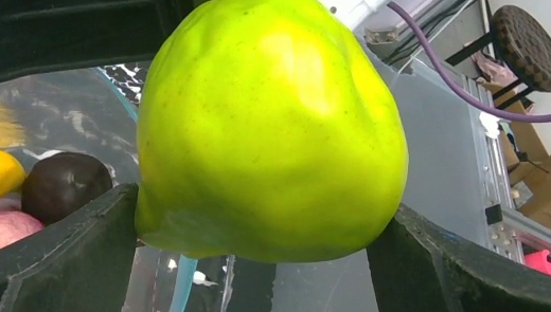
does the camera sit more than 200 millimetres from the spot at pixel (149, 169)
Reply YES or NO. NO
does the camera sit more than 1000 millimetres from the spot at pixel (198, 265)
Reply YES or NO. NO
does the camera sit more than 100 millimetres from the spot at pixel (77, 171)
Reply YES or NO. YES
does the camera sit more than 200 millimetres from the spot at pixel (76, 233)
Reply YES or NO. NO
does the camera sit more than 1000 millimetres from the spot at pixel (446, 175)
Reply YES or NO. NO
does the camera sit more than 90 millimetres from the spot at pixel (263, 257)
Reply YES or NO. YES
